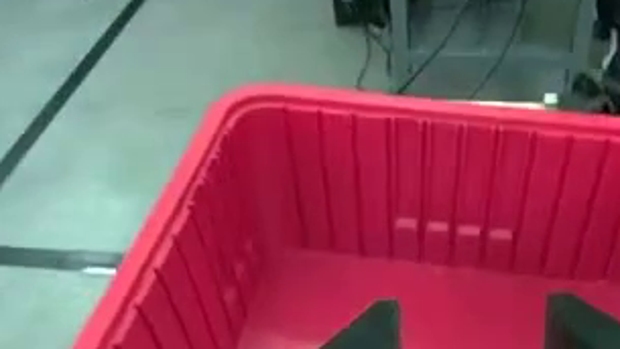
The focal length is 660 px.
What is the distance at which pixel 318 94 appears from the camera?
2.013 ft

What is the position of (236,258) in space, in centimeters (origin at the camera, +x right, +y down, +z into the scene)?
(-6.6, 8.1, 63.9)

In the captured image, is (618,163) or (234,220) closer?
(618,163)

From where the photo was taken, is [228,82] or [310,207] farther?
[228,82]

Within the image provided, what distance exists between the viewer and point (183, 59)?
9.284ft

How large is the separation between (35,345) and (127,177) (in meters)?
0.656

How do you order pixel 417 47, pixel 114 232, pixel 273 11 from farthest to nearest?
1. pixel 273 11
2. pixel 417 47
3. pixel 114 232

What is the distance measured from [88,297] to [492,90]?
4.771ft

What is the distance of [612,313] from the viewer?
620mm

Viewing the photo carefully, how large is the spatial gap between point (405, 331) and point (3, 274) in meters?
1.719

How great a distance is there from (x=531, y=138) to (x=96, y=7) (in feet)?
10.001

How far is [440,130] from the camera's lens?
586 millimetres

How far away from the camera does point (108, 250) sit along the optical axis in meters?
2.068

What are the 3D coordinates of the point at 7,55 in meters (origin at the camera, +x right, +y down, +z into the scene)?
(-1.250, -0.493, 3.034)

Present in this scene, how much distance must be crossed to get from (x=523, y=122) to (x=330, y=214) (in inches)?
8.99

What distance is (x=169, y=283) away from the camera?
0.501 m

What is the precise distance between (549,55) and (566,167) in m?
2.004

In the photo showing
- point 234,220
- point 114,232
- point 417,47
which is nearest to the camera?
point 234,220

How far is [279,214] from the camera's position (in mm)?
698

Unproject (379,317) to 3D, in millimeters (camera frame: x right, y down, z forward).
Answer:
(10, 21, 94)

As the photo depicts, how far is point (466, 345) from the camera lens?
0.624m

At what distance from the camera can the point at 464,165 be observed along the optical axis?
60.2cm

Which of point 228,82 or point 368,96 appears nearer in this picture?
point 368,96
